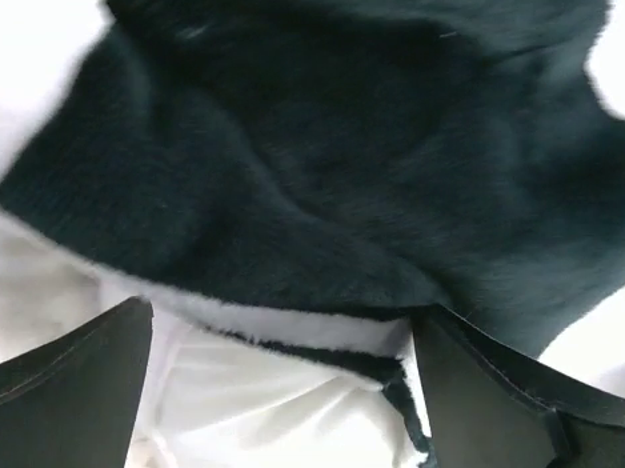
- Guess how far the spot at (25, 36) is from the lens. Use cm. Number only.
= 18.4
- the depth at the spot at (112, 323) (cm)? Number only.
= 11.9
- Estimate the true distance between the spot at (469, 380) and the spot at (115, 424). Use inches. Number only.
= 3.1
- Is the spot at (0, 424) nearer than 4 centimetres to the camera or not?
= No.
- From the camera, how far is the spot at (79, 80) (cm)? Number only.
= 18.2
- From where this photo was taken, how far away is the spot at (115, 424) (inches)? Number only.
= 4.6
